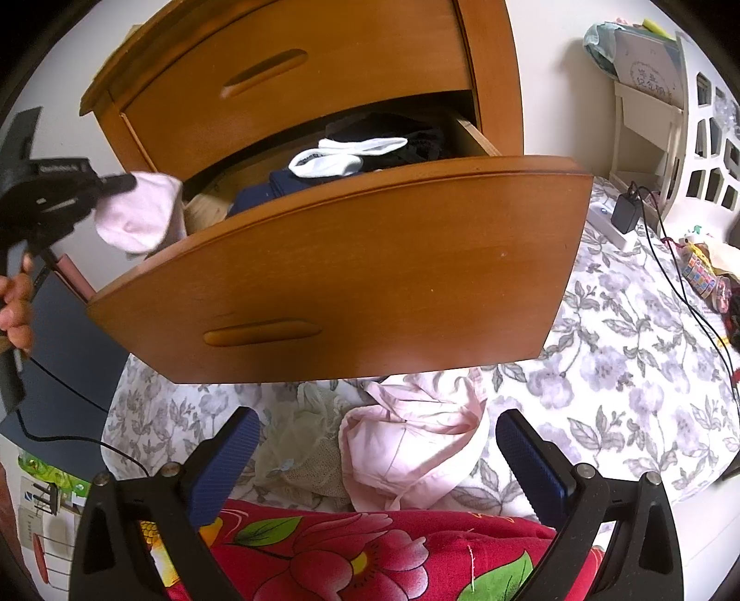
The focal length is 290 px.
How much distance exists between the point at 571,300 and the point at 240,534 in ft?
1.463

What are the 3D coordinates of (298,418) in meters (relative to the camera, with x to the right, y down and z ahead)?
(-0.087, 0.105, 0.303)

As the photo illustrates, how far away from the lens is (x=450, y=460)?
233mm

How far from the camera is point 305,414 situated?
0.311 metres

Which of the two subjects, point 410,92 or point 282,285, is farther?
point 410,92

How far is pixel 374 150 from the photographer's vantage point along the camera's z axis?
0.220 m

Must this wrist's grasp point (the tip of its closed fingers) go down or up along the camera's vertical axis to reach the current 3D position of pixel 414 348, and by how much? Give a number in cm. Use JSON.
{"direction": "up", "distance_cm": 2.2}

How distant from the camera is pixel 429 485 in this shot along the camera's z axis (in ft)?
0.755

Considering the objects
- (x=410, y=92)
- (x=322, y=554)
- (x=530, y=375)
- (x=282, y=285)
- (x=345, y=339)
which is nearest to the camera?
(x=322, y=554)

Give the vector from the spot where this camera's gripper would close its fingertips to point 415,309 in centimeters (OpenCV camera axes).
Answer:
(2.0, -4.5, 2.1)

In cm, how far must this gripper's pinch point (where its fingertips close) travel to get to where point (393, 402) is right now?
17.2

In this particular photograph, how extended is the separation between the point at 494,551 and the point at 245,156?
51.9 cm

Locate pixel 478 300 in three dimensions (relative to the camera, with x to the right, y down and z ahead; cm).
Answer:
(5.4, -1.3, 14.2)

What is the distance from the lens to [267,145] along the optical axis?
341 millimetres

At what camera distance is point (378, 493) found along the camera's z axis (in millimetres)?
243

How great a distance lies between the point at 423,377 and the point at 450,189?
23.9cm

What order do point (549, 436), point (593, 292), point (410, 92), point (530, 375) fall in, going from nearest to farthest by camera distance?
point (410, 92) < point (549, 436) < point (530, 375) < point (593, 292)

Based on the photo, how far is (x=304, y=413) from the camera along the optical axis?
1.044 feet

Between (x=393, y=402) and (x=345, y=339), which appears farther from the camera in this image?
(x=393, y=402)

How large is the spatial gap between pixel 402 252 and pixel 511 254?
5.0 centimetres

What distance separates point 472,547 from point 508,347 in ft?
0.421

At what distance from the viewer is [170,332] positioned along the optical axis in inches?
7.18

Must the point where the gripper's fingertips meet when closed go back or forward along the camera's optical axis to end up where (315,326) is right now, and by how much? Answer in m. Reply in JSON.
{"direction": "forward", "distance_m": 0.037}

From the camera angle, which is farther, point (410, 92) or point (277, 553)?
point (410, 92)

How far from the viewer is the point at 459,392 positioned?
0.930 ft

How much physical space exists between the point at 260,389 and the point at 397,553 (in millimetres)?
345

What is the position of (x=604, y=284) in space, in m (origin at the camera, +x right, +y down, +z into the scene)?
(0.356, -0.064, 0.331)
